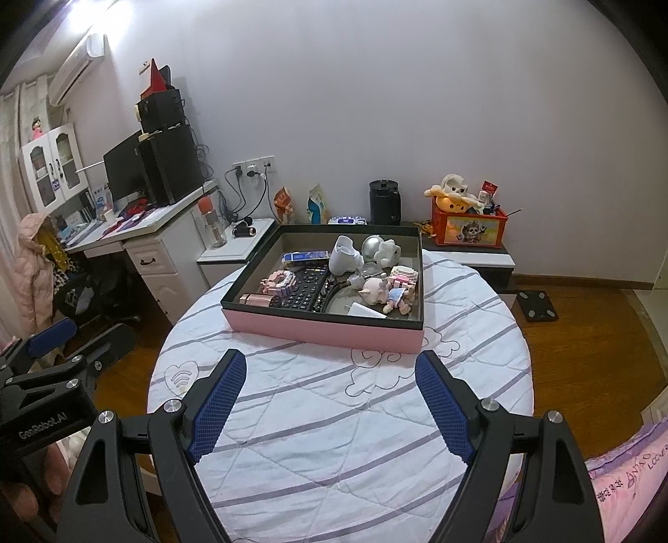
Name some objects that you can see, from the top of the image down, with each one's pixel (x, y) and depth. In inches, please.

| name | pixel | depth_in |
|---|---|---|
| red toy box | [458, 229] | 38.4 |
| white plush toy | [388, 254] | 16.5 |
| blue toothpaste box | [319, 257] | 17.8 |
| black remote control | [312, 281] | 16.6 |
| black bathroom scale | [536, 305] | 45.1 |
| pink box | [402, 334] | 11.5 |

